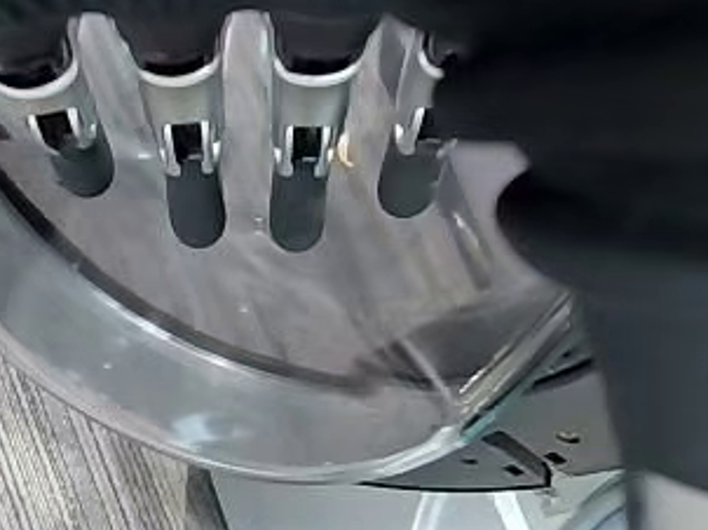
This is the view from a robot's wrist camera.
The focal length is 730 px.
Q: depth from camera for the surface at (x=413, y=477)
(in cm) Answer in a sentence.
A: Looking through the camera, the surface at (x=413, y=477) is about 39.0 centimeters away.
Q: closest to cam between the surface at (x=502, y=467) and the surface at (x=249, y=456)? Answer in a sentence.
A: Looking at the surface at (x=502, y=467) and the surface at (x=249, y=456), what sits nearer the lens is the surface at (x=249, y=456).
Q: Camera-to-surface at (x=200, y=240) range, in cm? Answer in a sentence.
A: The photo places the surface at (x=200, y=240) at a depth of 17.0 centimeters.
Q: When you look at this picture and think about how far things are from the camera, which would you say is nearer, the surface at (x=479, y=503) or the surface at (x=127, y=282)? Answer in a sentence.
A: Checking the surface at (x=479, y=503) against the surface at (x=127, y=282), the one with less depth is the surface at (x=127, y=282).
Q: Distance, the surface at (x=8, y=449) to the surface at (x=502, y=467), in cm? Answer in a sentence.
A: The surface at (x=8, y=449) and the surface at (x=502, y=467) sit about 36.4 centimeters from each other.
